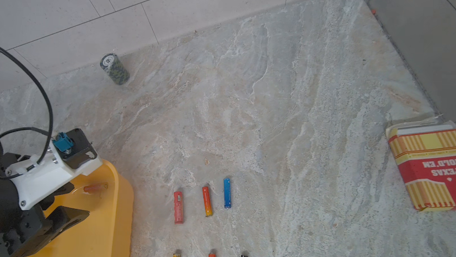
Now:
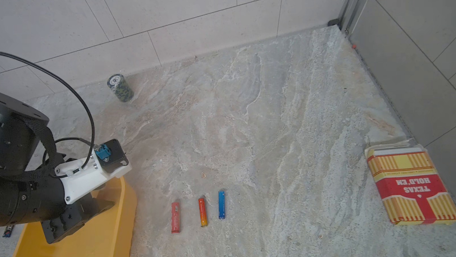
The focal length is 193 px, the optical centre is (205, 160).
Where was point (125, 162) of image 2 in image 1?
moved
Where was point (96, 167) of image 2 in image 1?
moved
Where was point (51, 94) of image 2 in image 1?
[43, 79]
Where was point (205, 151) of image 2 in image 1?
[208, 135]
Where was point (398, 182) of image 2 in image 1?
[425, 164]
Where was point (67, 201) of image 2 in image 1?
moved
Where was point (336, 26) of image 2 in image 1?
out of view
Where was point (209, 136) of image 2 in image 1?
[212, 119]
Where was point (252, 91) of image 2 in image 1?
[258, 68]
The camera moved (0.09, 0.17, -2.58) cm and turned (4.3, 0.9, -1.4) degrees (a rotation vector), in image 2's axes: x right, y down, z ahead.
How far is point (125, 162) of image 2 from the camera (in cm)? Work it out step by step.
In image 1: it moved, so can't triangulate
Depth by eye: about 28.7 cm
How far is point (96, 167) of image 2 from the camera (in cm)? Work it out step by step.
In image 1: it moved, so can't triangulate
Depth by eye: about 26.6 cm
